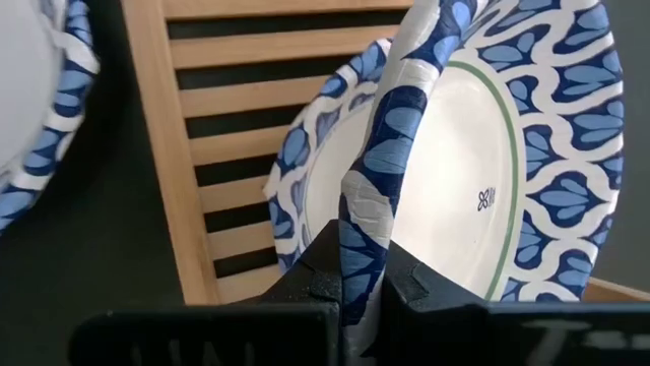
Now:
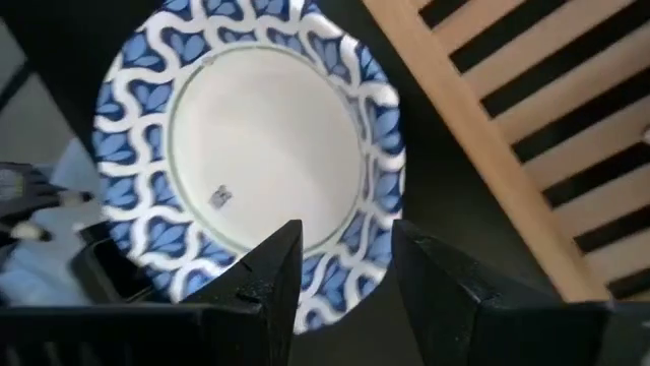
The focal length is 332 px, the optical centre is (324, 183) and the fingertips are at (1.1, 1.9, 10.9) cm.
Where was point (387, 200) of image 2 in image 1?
[30, 158]
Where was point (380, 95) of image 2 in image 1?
[75, 51]
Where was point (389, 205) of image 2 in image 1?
[30, 164]
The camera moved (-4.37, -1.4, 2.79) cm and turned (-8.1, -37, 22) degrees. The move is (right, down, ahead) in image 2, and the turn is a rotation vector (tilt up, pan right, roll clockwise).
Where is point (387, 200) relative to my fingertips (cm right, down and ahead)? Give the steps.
In image 1: (30, 158)
Lens distortion: small
Without the rotation = (30, 158) rotated by (8.1, 37, -22) degrees = (295, 172)
Disparity in x = 295 − 387 = -92 px
Pixels from centre = 295 − 324 = -29 px
Depth = (focal length × move right − pixels from centre × move ahead) / disparity = (332 × (-4.37) − (-29) × 2.79) / (-92) = (-1450.84 − (-80.91)) / (-92) = -1369.93 / (-92) = 14.9 cm
Right of the camera = (x − centre x) × depth / focal length = (387 − 324) × 14.9 / 332 = 2.8 cm
Down from the camera = (y − centre y) × depth / focal length = (200 − 183) × 14.9 / 332 = 0.8 cm
Offset = (right, down, depth) − fingertips = (2.8, 0.8, 14.9) − (1.1, 1.9, 10.9) = (1.7, -1.1, 4.0) cm
Between the fingers? no
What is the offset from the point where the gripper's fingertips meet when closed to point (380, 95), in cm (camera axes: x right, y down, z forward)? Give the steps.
In image 1: (75, 51)
Lens distortion: small
Without the rotation = (75, 51) rotated by (8.1, 37, -22) degrees = (285, 81)
Disparity in x = 285 − 380 = -95 px
Pixels from centre = 285 − 324 = -39 px
Depth = (focal length × move right − pixels from centre × move ahead) / disparity = (332 × (-4.37) − (-39) × 2.79) / (-95) = (-1450.84 − (-108.81)) / (-95) = -1342.03 / (-95) = 14.1 cm
Right of the camera = (x − centre x) × depth / focal length = (380 − 324) × 14.1 / 332 = 2.4 cm
Down from the camera = (y − centre y) × depth / focal length = (95 − 183) × 14.1 / 332 = -3.7 cm
Offset = (right, down, depth) − fingertips = (2.4, -3.7, 14.1) − (1.1, 1.9, 10.9) = (1.3, -5.6, 3.2) cm
Between the fingers? no
